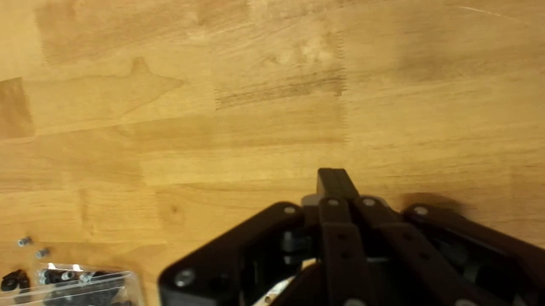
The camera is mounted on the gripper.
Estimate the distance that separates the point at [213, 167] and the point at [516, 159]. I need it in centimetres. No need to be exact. 29
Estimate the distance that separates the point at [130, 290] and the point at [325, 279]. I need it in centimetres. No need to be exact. 43
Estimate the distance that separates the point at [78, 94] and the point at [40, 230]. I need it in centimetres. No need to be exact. 22
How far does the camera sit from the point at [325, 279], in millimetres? 79
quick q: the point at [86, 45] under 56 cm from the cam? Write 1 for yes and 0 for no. 1
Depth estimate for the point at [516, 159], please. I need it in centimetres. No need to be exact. 27
